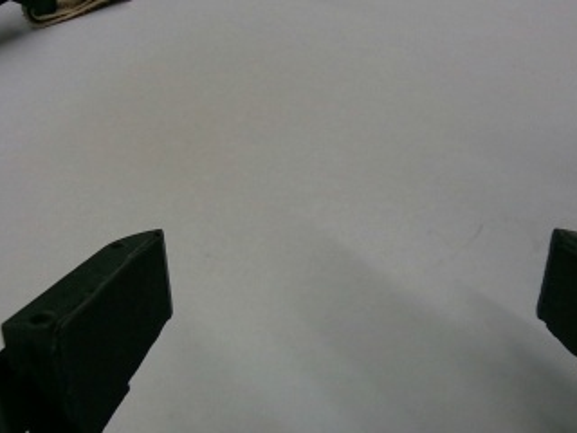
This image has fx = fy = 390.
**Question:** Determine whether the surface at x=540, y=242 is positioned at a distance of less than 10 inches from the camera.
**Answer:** Yes.

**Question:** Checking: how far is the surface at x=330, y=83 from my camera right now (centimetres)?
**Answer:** About 20.7 centimetres.

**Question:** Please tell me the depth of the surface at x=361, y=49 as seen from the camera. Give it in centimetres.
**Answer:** About 21.6 centimetres.

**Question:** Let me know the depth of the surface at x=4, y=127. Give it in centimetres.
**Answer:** About 30.4 centimetres.

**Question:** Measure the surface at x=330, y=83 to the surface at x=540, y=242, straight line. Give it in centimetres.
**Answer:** About 13.0 centimetres.

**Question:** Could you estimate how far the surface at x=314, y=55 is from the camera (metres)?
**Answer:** About 0.227 metres.

